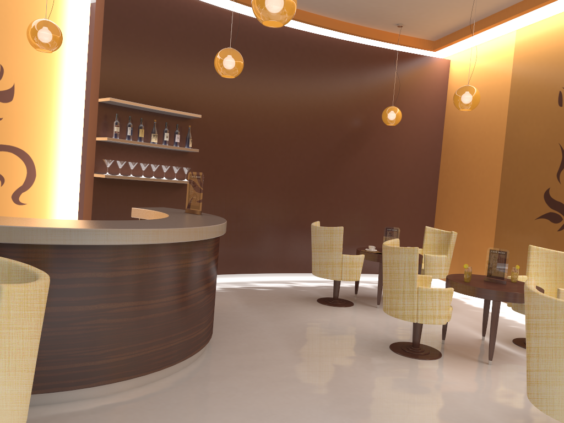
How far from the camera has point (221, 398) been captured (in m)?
3.27

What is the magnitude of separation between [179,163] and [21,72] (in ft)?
6.87

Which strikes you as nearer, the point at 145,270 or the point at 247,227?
the point at 145,270

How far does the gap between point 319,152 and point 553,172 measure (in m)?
3.23

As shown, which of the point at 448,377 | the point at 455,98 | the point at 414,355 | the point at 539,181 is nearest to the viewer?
the point at 448,377

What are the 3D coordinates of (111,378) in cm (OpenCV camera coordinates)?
(-110, 107, 315)

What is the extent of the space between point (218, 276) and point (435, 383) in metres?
3.93

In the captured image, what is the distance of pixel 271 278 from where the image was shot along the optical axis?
7584 millimetres

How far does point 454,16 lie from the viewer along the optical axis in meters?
6.84

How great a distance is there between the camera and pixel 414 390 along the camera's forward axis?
367 cm

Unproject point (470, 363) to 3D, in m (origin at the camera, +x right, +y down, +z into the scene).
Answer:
(1.68, 1.36, 4.37)

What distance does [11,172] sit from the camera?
564 centimetres

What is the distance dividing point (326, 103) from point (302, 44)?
0.95 metres

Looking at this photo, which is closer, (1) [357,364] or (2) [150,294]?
(2) [150,294]

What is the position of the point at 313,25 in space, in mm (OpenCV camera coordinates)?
(471, -2764, 7263)

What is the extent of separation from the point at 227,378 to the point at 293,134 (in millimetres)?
4547

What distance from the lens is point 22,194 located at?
5.77m

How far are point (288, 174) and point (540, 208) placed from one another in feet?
11.3

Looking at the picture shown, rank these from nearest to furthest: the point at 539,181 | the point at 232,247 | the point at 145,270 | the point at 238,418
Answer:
the point at 238,418 → the point at 145,270 → the point at 539,181 → the point at 232,247

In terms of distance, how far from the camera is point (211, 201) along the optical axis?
6.84m

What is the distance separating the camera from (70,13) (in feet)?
19.9

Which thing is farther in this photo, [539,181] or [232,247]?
[232,247]

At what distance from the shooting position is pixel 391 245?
4784 millimetres
